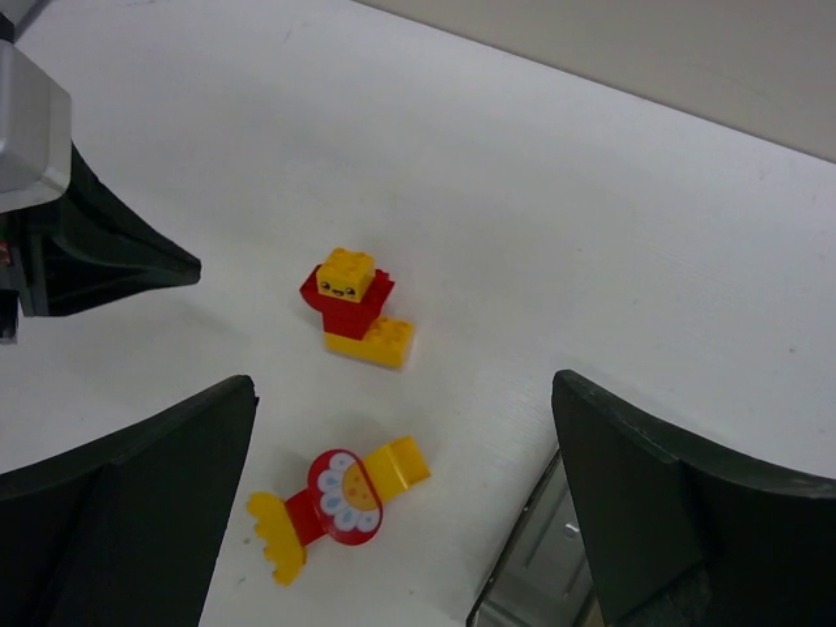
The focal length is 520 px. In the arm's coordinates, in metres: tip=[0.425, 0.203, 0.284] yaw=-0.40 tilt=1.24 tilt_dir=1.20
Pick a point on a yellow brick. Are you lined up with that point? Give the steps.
Yellow brick: at (346, 273)
Going straight down, the gripper lands at: (447, 464)
Offset right in the image ≈ -0.062 m
Offset up in the image ≈ 0.120 m
Image right, in the arm's axes = (cos(yaw), sin(yaw)) = (cos(-0.40), sin(-0.40)) = (0.921, -0.389)
Image up, in the arm's axes = (-sin(yaw), cos(yaw)) = (0.389, 0.921)
Move = offset right · image right + offset up · image up = -0.062 · (0.921, -0.389) + 0.120 · (0.389, 0.921) = (-0.010, 0.135) m
Target = tip + move = (0.425, 0.203) + (-0.010, 0.135) = (0.415, 0.338) m
Distance to move = √((-0.010)² + 0.135²) = 0.135 m
Lined up (within 0.02 m)? 0.135 ≥ 0.02, so no
